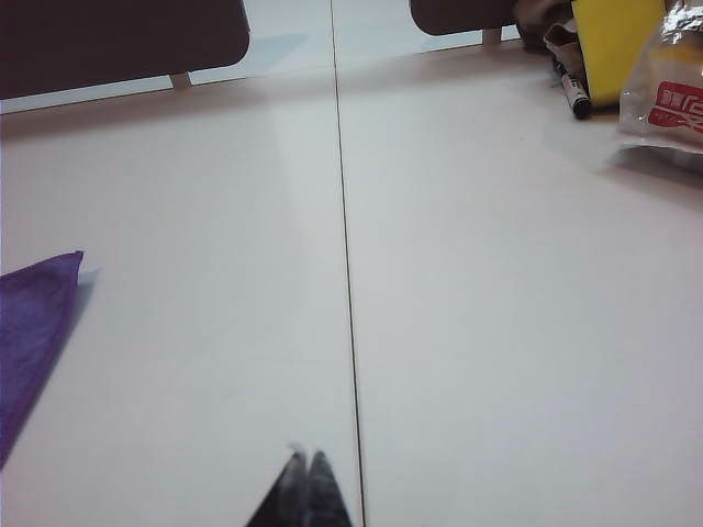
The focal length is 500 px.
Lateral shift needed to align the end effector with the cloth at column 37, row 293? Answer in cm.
Roughly 20.9 cm left for the cloth at column 37, row 293.
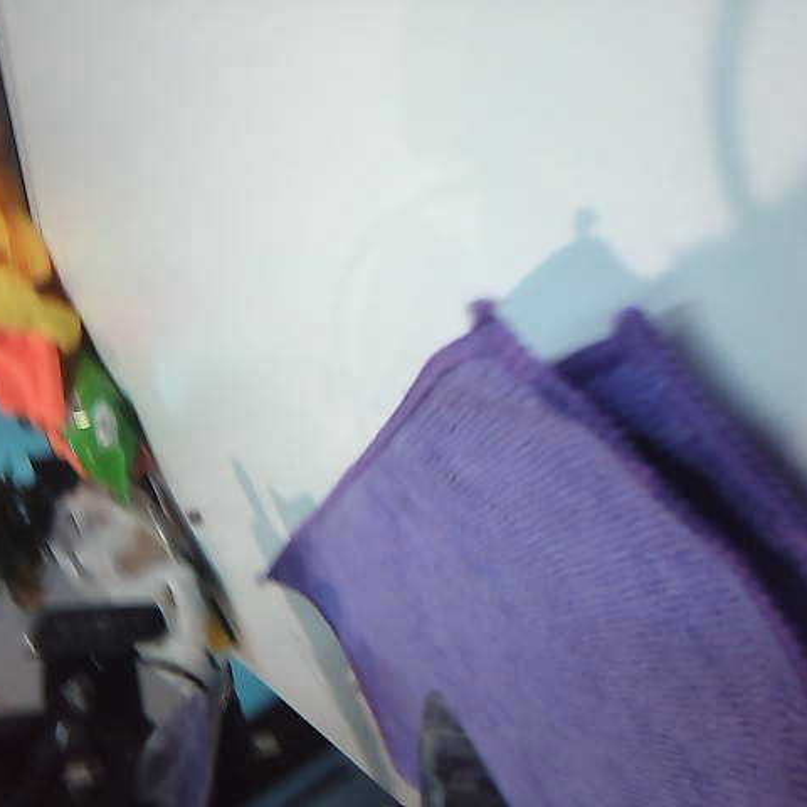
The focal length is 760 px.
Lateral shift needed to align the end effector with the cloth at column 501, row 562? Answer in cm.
Roughly 3.7 cm right for the cloth at column 501, row 562.
